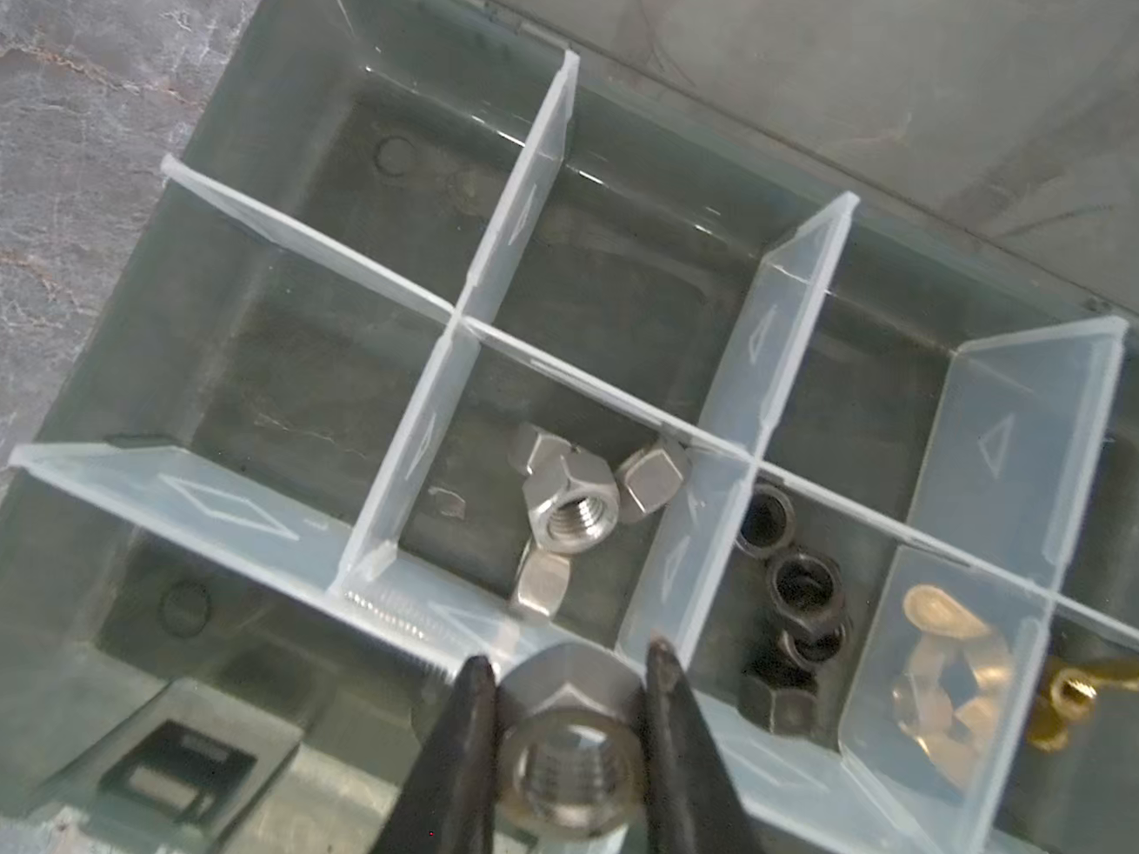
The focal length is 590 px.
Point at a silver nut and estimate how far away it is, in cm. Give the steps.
Pixel: (572, 498)
Edges: (556, 457), (587, 549)
Size in pixels = sqrt((587 - 556)^2 + (549 - 457)^2) = 97 px
Physical size ≈ 2.6 cm
Distance from the camera = focal length * physical size / size in pixels = 590 * 2.6 / 97 = 15.8 cm
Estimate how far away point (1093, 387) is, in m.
0.139
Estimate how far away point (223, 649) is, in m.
0.171
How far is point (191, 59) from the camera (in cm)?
19.2
